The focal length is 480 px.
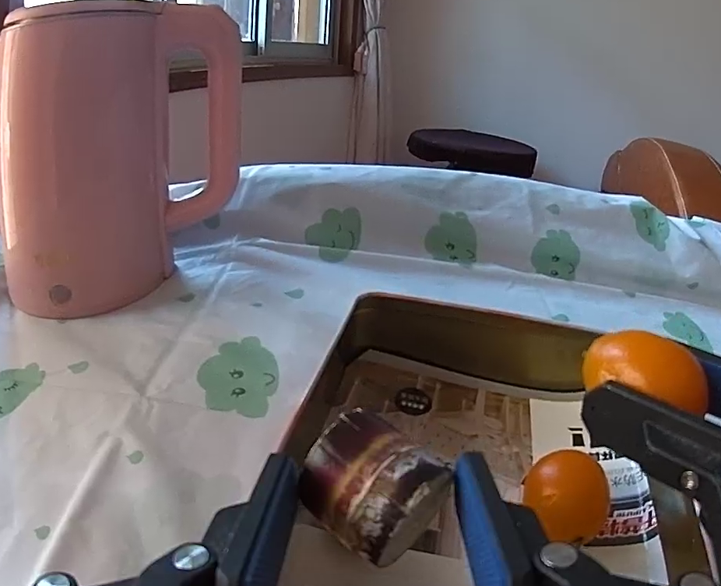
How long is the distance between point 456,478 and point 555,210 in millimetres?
356

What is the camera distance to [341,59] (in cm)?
214.7

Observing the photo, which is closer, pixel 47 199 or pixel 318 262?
pixel 47 199

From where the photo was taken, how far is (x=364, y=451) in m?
0.11

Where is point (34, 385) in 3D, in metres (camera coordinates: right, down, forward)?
(-0.190, 0.048, 0.225)

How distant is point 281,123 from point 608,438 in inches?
73.62

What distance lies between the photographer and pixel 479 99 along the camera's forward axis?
2339 mm

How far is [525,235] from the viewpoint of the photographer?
39.0 centimetres

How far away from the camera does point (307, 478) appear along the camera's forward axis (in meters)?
0.11

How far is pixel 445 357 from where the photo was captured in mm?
252

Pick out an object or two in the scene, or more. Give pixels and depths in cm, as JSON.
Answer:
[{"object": "tin tray", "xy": [467, 323], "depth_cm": 23.9}]

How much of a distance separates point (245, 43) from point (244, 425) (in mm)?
1747

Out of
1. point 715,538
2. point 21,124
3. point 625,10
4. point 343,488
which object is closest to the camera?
point 715,538

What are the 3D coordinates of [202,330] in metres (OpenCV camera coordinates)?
(-0.098, 0.022, 0.285)

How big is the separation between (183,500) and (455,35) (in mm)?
2593

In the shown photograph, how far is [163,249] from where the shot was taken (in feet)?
1.12

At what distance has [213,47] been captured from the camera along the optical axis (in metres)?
0.29

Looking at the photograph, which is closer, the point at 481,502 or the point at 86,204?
the point at 481,502
